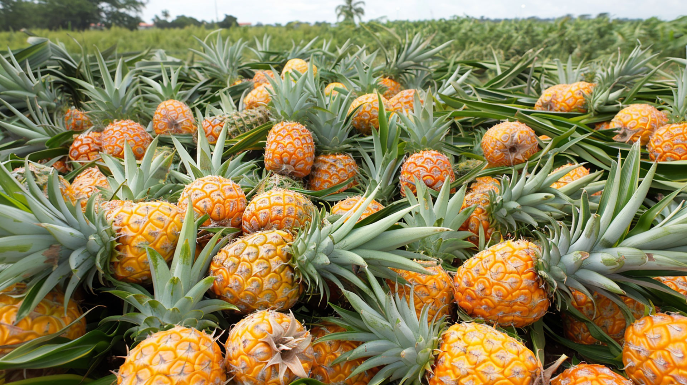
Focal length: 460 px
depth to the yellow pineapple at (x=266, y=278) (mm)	741
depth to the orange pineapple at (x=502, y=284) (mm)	763
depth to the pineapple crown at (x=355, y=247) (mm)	762
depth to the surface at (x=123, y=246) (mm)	756
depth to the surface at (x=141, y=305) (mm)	695
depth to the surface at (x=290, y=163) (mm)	1069
